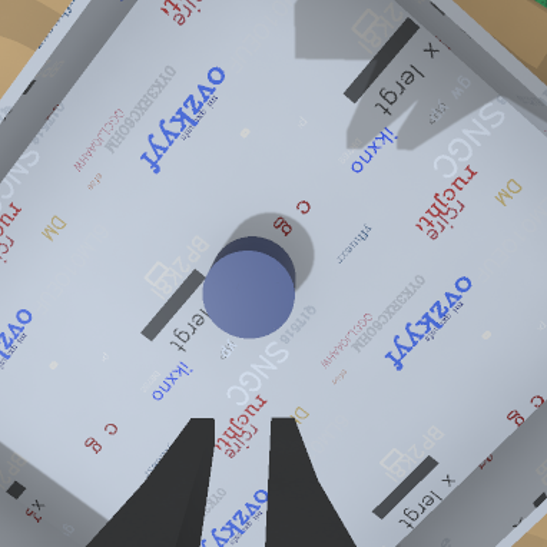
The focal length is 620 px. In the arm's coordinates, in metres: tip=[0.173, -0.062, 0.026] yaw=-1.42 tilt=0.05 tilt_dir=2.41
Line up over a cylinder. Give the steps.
Cylinder: at (249, 288)
Spot straight below the gripper: (267, 294)
Offset right in the picture ≈ -0.007 m
Offset up in the picture ≈ 0.003 m
Picture right, in the arm's axes = (cos(yaw), sin(yaw)) = (cos(-1.42), sin(-1.42)) = (0.150, -0.989)
Picture up, in the arm's axes = (-sin(yaw), cos(yaw)) = (0.989, 0.150)
Move = offset right × picture right + offset up × picture up = -0.007 × (0.150, -0.989) + 0.003 × (0.989, 0.150) = (0.002, 0.007) m
Goal = tip + move = (0.173, -0.062) + (0.002, 0.007) = (0.175, -0.055) m
Distance to move = √(0.002² + 0.007²) = 0.007 m
Already lined up (within 0.02 m)? 0.007 < 0.02, so yes
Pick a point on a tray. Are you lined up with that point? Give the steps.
Tray: at (317, 143)
Spot straight below the gripper: (267, 294)
Offset right in the picture ≈ 0.020 m
Offset up in the picture ≈ 0.057 m
Picture right, in the arm's axes = (cos(yaw), sin(yaw)) = (cos(-1.42), sin(-1.42)) = (0.150, -0.989)
Picture up, in the arm's axes = (-sin(yaw), cos(yaw)) = (0.989, 0.150)
Move = offset right × picture right + offset up × picture up = 0.020 × (0.150, -0.989) + 0.057 × (0.989, 0.150) = (0.059, -0.011) m
Goal = tip + move = (0.173, -0.062) + (0.059, -0.011) = (0.232, -0.073) m
Distance to move = √(0.059² + (-0.011)²) = 0.060 m
Lined up (within 0.02 m)? 0.060 ≥ 0.02, so no
